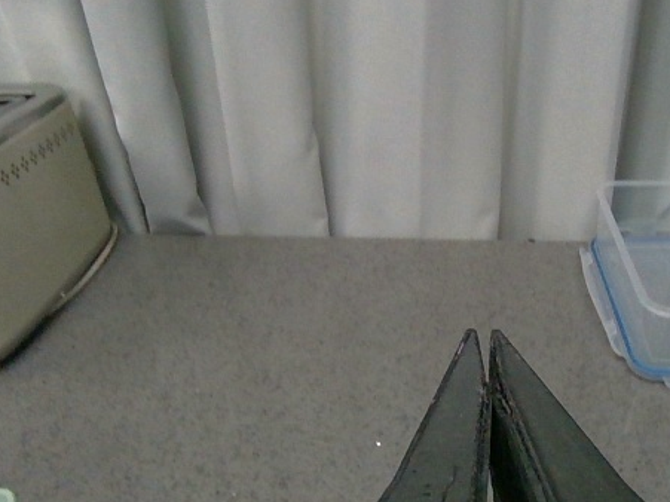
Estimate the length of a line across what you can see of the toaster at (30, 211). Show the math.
True size ≈ 23.8 cm
Endpoints: (30, 86), (30, 333)
Size in pixels = 333 - 86 = 247 px
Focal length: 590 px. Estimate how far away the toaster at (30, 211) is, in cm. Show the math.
Distance = focal length * true size / size in pixels = 590 * 23.8 / 247 = 56.9 cm
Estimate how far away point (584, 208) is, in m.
0.642
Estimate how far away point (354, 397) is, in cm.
46.7
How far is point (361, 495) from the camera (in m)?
0.392
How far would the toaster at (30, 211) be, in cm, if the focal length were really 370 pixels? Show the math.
Distance = focal length * true size / size in pixels = 370 * 23.8 / 247 = 35.7 cm
